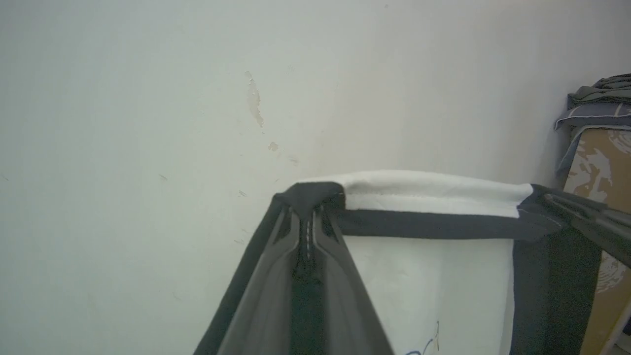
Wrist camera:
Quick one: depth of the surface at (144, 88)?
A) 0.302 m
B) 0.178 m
A
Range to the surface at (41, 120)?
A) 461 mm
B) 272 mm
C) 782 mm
B
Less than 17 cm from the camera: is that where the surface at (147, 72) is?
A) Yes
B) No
B
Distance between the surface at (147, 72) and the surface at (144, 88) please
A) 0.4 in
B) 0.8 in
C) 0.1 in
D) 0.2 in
B
